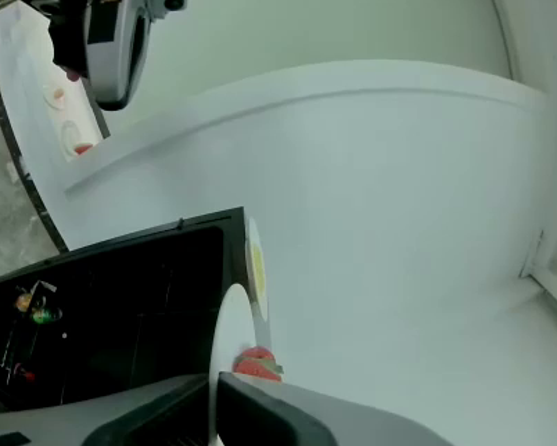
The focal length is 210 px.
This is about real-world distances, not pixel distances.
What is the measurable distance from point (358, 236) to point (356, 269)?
0.502 ft

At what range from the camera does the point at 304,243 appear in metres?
0.820

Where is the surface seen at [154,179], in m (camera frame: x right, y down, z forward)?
(-0.433, -0.177, 0.678)

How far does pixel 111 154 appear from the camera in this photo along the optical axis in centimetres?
61.5

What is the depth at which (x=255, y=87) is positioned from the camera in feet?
2.033

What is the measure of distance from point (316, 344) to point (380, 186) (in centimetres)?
70.2

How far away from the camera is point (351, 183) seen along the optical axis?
75.7cm

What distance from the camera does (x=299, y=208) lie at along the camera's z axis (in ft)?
2.531

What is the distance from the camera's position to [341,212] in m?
0.790

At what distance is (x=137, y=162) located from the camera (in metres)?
0.646

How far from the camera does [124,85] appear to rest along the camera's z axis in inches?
4.70

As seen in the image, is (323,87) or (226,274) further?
(323,87)

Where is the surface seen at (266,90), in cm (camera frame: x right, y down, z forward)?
(-1.8, -40.7, 62.6)

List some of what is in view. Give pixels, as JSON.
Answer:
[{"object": "strawberries", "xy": [257, 363]}, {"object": "plate", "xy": [229, 328]}]

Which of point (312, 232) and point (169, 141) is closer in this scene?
point (169, 141)

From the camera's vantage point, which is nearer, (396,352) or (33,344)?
(33,344)

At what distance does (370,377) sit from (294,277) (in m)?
0.539

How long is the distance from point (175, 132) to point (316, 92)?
460mm
